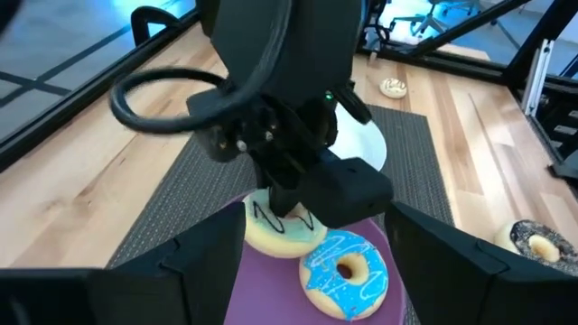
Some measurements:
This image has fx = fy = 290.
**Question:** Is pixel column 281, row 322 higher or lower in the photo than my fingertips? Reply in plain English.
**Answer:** Pixel column 281, row 322 is lower in the photo.

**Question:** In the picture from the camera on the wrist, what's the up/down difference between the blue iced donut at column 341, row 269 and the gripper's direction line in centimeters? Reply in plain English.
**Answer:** You need 12.7 centimeters down.

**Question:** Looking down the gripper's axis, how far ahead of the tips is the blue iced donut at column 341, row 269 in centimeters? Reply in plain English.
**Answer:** I'd say 12.5 centimeters.

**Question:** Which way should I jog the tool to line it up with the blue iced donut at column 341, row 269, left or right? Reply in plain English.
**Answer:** Right, I think.

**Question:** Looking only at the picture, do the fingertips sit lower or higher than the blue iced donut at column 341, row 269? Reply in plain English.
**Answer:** The fingertips are higher in the picture.

